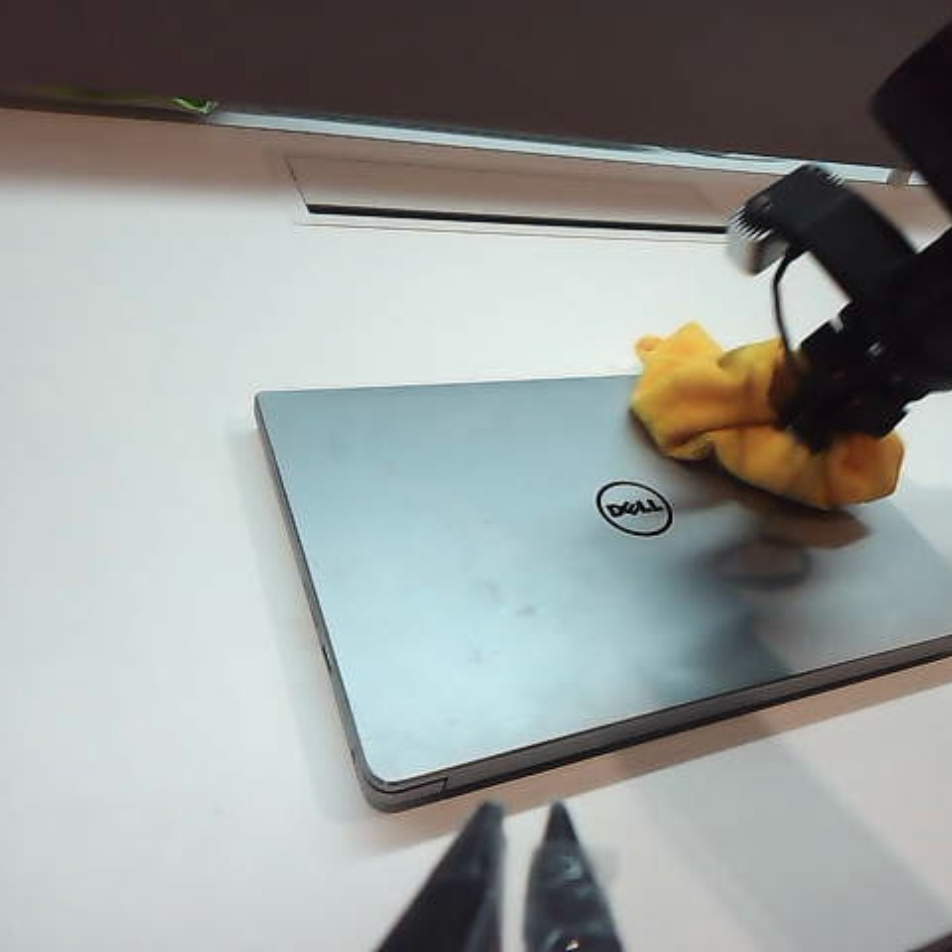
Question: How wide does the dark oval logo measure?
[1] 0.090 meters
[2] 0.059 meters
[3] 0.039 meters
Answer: 3

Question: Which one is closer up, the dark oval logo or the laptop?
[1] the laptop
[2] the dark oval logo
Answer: 1

